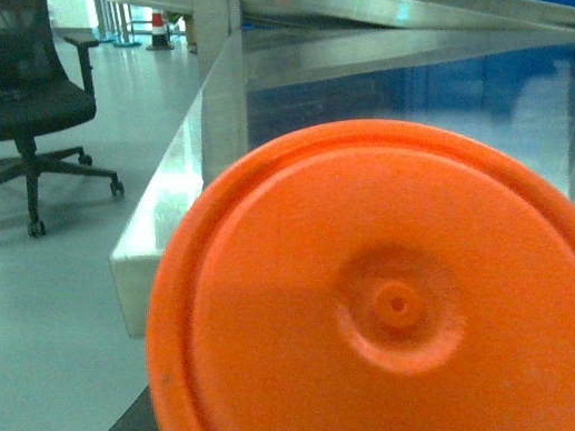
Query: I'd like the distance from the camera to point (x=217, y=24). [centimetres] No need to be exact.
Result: 64 cm.
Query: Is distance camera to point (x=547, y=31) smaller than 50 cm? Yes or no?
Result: No.
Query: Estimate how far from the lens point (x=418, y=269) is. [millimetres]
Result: 68 mm.
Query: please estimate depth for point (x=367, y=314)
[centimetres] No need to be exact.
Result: 7 cm.
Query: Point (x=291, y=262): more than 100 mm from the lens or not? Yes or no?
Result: No.
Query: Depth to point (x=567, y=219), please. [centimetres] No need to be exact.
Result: 7 cm.
